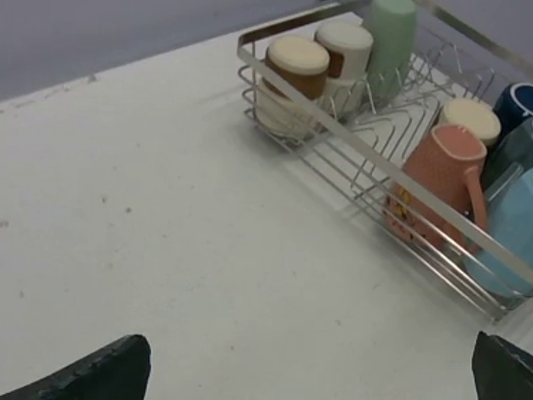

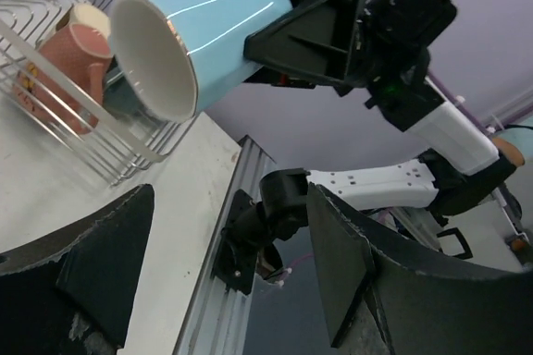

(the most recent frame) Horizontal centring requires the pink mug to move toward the right.
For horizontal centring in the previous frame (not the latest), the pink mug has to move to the left.
